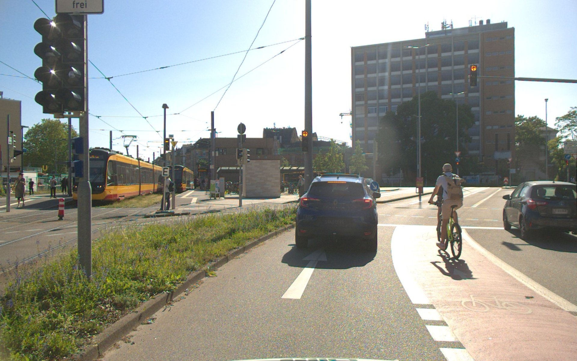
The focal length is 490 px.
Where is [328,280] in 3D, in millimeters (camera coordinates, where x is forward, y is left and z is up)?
(7377, -532, -1494)

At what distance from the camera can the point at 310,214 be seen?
10.2 meters

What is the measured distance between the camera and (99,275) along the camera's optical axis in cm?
633

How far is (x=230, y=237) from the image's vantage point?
36.3 ft

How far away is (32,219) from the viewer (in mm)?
19967

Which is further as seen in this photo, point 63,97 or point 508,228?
point 508,228

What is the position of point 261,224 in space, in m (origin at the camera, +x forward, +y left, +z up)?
(12.93, 0.85, -1.19)

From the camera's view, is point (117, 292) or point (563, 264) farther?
point (563, 264)

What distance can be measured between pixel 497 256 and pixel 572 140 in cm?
5163

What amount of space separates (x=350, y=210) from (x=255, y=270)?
284 cm

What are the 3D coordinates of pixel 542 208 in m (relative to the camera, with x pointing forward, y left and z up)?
(12.54, -6.44, -0.76)

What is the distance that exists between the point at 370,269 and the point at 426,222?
377 inches

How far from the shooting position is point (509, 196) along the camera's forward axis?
1497 cm

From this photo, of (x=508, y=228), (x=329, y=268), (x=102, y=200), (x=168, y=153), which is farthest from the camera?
(x=102, y=200)

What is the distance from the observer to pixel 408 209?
2385 centimetres

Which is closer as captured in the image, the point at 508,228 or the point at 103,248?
the point at 103,248

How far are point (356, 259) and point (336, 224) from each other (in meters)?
0.99

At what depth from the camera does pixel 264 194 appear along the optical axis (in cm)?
3786

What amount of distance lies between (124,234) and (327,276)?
4.33m

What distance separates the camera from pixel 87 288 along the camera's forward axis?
546 cm

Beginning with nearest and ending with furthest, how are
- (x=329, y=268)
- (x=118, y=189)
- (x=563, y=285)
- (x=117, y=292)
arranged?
(x=117, y=292) → (x=563, y=285) → (x=329, y=268) → (x=118, y=189)

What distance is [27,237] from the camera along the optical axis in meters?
13.6

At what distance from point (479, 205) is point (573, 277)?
784 inches
